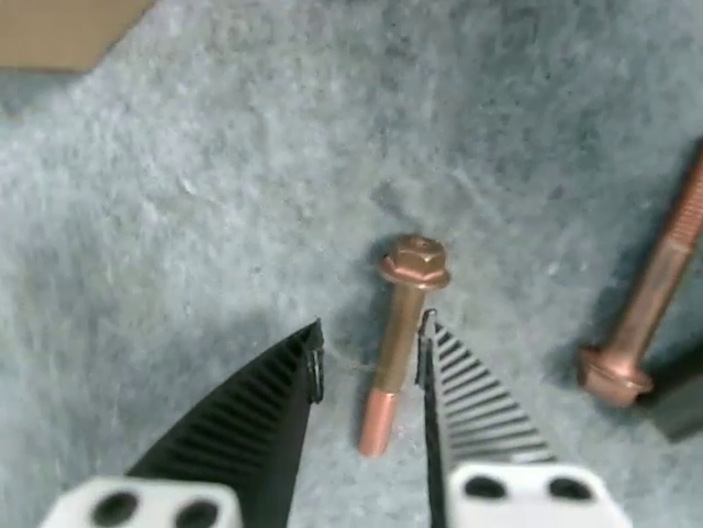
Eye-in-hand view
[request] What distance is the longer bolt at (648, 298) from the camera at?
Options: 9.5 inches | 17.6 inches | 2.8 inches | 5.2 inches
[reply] 5.2 inches
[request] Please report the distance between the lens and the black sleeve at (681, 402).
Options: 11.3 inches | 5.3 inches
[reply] 5.3 inches
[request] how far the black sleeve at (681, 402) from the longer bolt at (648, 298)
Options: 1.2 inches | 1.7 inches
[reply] 1.2 inches
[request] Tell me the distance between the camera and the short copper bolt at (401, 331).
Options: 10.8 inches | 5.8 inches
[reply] 5.8 inches
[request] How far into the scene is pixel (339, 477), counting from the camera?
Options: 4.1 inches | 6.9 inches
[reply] 6.9 inches
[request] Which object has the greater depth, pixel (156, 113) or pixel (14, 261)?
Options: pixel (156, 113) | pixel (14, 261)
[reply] pixel (14, 261)
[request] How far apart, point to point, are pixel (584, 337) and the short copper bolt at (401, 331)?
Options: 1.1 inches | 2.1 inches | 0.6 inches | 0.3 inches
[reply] 2.1 inches
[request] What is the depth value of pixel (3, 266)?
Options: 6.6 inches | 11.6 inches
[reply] 6.6 inches
